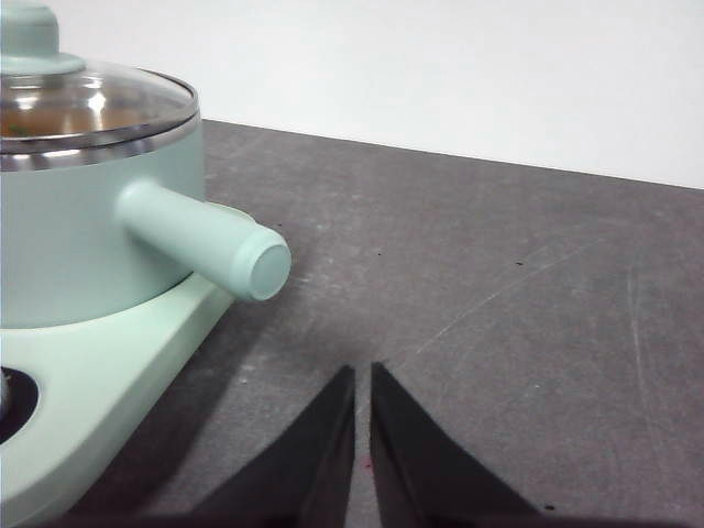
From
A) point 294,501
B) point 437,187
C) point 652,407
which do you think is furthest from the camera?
point 437,187

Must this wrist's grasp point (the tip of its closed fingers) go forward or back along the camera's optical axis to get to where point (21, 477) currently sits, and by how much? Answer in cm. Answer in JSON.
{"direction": "forward", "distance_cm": 4.9}

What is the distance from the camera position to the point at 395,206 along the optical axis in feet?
1.770

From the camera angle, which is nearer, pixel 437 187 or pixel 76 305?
pixel 76 305

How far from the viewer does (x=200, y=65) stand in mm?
723

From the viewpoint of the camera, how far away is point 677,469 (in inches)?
10.64

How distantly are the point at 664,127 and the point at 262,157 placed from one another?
0.517 meters

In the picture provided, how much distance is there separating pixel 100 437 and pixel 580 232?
47.4 cm

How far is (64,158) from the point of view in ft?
0.680

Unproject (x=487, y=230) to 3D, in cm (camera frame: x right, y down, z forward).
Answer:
(13.0, -3.3, 50.6)

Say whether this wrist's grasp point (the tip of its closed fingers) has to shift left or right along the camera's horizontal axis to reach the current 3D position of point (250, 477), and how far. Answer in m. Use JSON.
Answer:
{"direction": "left", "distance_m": 0.018}

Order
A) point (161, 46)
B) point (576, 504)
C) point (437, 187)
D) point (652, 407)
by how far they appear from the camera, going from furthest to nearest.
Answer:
point (161, 46)
point (437, 187)
point (652, 407)
point (576, 504)

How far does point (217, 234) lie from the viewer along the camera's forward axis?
0.663 ft

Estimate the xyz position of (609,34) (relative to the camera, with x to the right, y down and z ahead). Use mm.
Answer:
(302, -276, 604)

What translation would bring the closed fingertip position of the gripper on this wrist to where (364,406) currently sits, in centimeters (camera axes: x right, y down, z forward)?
(0.1, 5.5, 16.7)

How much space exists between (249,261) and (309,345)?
150 mm

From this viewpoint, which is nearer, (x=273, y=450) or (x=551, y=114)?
(x=273, y=450)

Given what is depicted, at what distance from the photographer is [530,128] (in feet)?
2.210

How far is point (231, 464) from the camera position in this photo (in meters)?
0.250

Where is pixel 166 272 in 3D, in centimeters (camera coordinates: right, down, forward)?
(-10.4, 0.5, 26.7)

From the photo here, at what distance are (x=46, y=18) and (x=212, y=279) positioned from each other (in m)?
0.155

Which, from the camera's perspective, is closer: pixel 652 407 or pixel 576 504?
pixel 576 504

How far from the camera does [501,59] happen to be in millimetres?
641

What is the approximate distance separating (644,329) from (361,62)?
48.9 centimetres

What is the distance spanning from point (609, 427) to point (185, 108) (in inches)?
11.73

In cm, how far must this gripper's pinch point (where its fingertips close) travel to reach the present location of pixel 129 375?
14.2

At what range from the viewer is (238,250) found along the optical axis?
0.194 m
